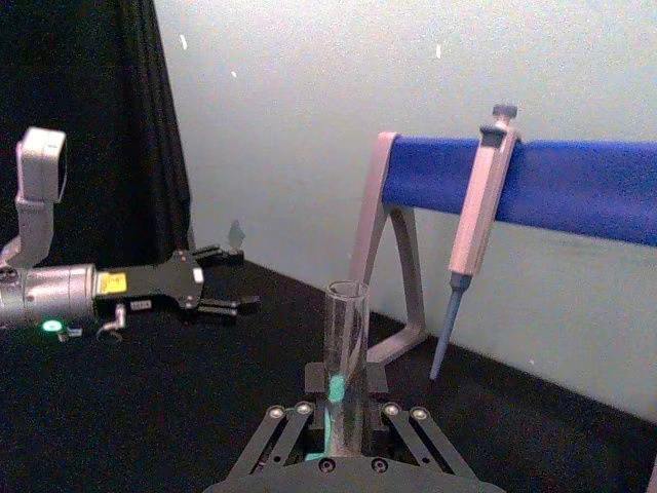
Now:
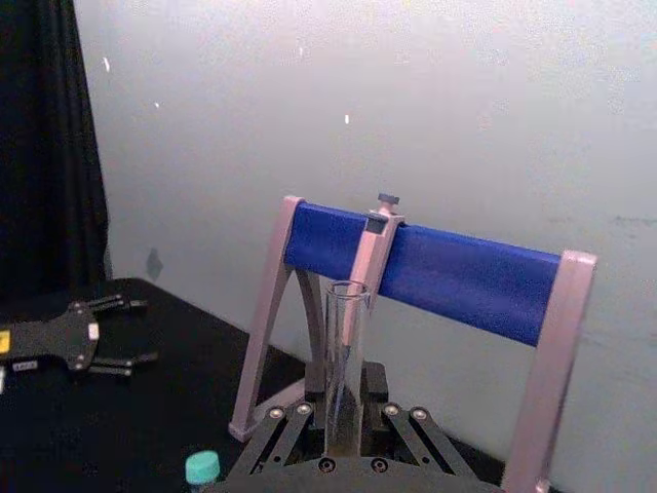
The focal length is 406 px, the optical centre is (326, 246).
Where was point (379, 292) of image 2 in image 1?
[495, 217]
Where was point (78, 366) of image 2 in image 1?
[188, 305]
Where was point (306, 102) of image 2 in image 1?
[391, 41]
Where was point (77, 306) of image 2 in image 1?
[181, 253]
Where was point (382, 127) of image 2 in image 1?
[480, 53]
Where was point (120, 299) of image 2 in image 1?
[218, 248]
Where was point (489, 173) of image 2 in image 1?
[617, 83]
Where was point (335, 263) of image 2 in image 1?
[441, 193]
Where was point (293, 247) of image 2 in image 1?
[391, 184]
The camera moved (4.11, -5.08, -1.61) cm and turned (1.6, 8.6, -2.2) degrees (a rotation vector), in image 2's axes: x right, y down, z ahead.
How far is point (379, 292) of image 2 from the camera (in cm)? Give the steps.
In image 1: (495, 217)
Lens distortion: small
Without the rotation = (495, 217) rotated by (-1.6, -8.6, 2.2) degrees = (428, 235)
Parallax in y = 235 − 292 = -57 px
Pixels from centre = 235 − 246 = -11 px
Depth = (focal length × move down − pixels from centre × move ahead) ÷ parallax = (406 × (-5.08) − (-11) × (-1.61)) ÷ (-57) = (-2062.48 − 17.71) ÷ (-57) = -2080.19 ÷ (-57) = 36.5 cm
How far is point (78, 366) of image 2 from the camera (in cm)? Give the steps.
In image 1: (188, 305)
Lens distortion: small
Without the rotation = (188, 305) rotated by (-1.6, -8.6, 2.2) degrees = (112, 314)
Parallax in y = 314 − 366 = -52 px
Pixels from centre = 314 − 246 = 68 px
Depth = (focal length × move down − pixels from centre × move ahead) ÷ parallax = (406 × (-5.08) − 68 × (-1.61)) ÷ (-52) = (-2062.48 − (-109.48)) ÷ (-52) = -1953 ÷ (-52) = 37.6 cm
